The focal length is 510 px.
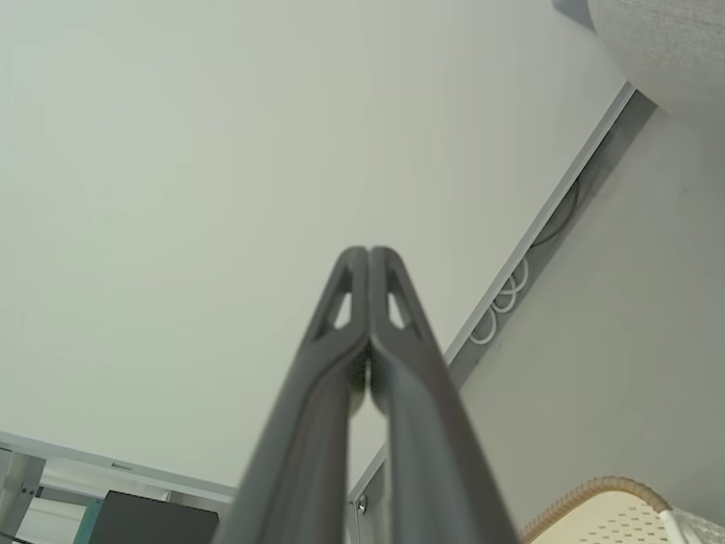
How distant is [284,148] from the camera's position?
26.05 inches

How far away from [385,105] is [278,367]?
0.451 metres

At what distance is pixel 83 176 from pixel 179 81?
0.592ft

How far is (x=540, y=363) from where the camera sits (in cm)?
77.0

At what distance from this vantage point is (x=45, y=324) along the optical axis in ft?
2.468

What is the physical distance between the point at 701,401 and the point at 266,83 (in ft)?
2.003

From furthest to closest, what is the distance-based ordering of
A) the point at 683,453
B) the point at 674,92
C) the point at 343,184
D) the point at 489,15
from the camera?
the point at 343,184 > the point at 489,15 > the point at 683,453 > the point at 674,92

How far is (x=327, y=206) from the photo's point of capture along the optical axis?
27.98 inches

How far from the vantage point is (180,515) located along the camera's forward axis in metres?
1.978

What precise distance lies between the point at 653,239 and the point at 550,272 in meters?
0.190

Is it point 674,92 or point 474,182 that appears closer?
point 674,92

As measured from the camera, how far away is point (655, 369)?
58.8cm

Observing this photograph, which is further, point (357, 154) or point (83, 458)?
point (83, 458)

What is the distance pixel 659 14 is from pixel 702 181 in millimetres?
413

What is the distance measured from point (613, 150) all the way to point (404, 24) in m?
0.401

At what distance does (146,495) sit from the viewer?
197.3 cm

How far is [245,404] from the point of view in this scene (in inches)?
34.42

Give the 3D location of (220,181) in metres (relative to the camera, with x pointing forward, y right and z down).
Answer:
(0.675, -0.190, -0.121)

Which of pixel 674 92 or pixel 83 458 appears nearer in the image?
pixel 674 92

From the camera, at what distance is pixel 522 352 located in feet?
2.686

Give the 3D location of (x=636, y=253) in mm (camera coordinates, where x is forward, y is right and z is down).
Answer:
(669, 368, -25)

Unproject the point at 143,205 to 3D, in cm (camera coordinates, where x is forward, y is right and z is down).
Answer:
(68.0, -29.4, -8.9)

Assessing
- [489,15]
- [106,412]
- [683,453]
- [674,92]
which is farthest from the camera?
[106,412]
